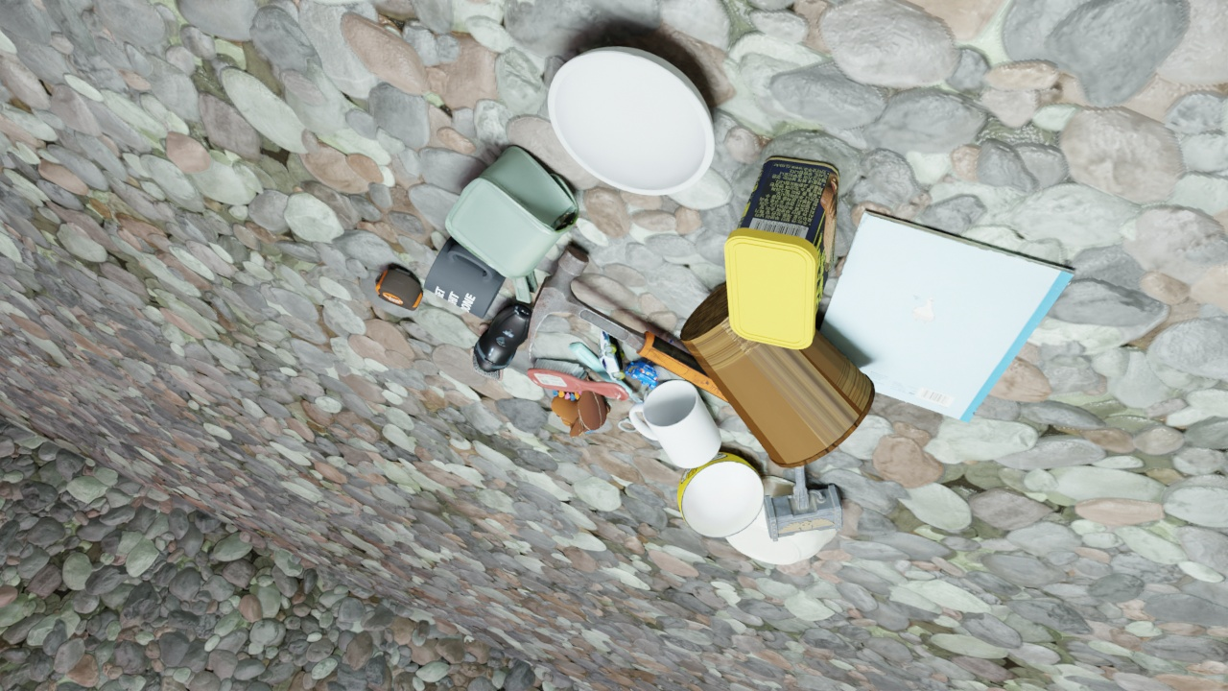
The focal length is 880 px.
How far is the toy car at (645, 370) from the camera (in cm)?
108.3
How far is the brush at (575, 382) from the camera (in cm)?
114.5
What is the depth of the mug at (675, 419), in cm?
112.4
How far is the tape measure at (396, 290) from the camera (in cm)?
115.0
